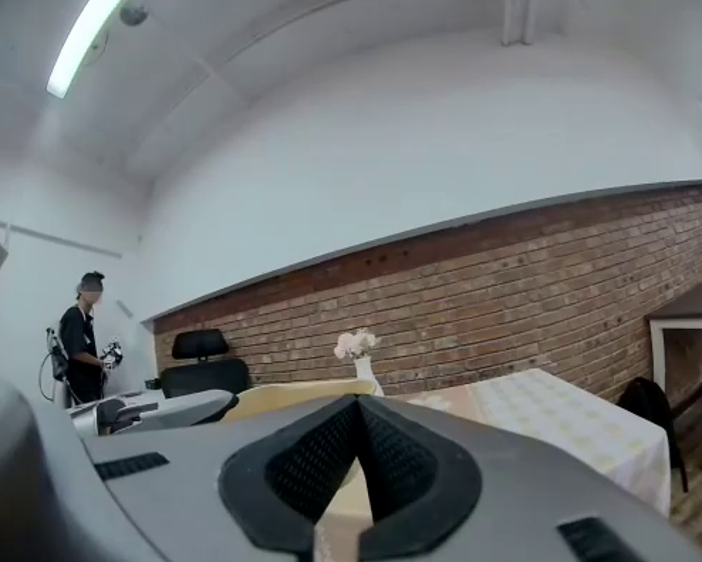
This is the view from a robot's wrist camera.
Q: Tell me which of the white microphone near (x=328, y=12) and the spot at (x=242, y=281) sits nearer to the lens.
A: Not in this picture
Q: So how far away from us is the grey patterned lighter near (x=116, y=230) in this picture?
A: No grey patterned lighter in this image
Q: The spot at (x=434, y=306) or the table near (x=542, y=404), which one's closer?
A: The table near (x=542, y=404)
